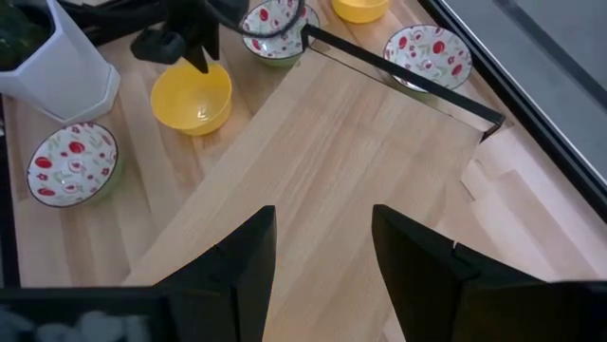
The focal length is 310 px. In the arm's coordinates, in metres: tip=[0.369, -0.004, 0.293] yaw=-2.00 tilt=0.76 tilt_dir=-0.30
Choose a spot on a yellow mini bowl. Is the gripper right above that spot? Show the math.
Yellow mini bowl: pixel (191, 93)
Where the gripper would land: (338, 267)
Error right in the picture ≈ -0.221 m
Error up in the picture ≈ 0.273 m
Picture right, in the arm's axes = (cos(yaw), sin(yaw)) = (cos(-2.00), sin(-2.00)) = (-0.416, -0.909)
Picture up, in the arm's axes = (-sin(yaw), cos(yaw)) = (0.909, -0.416)
Move = error right × picture right + error up × picture up = -0.221 × (-0.416, -0.909) + 0.273 × (0.909, -0.416) = (0.340, 0.087) m
New position = tip + move = (0.369, -0.004) + (0.340, 0.087) = (0.709, 0.083) m
Distance to move = √(0.340² + 0.087²) = 0.351 m
Lined up (within 0.02 m)? 0.351 ≥ 0.02, so no
